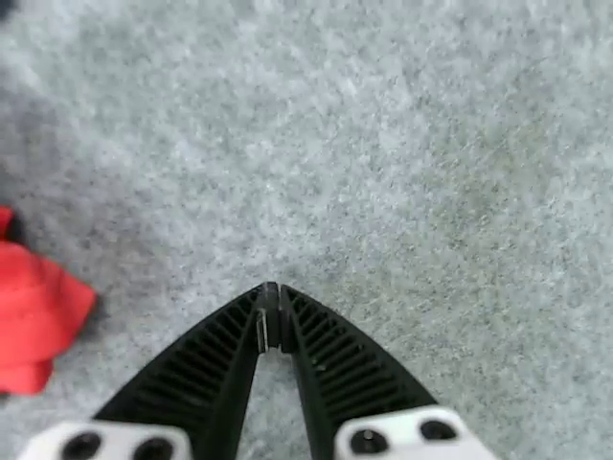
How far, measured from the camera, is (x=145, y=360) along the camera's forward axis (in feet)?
0.526

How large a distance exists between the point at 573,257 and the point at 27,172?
0.208 m

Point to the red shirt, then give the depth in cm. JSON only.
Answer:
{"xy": [29, 326], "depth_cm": 11.2}

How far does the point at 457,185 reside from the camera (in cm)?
16.9

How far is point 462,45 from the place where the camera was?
0.524 feet

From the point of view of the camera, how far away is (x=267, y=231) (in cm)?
15.8

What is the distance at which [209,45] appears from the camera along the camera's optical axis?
0.471 ft

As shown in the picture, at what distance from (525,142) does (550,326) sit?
7.9 centimetres

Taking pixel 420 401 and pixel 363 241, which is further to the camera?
pixel 363 241

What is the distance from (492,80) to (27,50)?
15.9 centimetres

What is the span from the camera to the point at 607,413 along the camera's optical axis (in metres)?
0.196

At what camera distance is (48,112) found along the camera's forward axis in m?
0.139

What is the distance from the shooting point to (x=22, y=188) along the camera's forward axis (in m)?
0.141

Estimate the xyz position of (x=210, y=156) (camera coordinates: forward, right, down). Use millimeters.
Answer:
(150, -29, -23)

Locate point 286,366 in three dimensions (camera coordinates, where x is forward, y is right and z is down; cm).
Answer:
(16.7, -0.3, 5.4)

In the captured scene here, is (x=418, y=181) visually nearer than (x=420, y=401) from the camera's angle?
No

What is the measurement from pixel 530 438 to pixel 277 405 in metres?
0.115

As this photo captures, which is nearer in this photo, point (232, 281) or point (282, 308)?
point (282, 308)
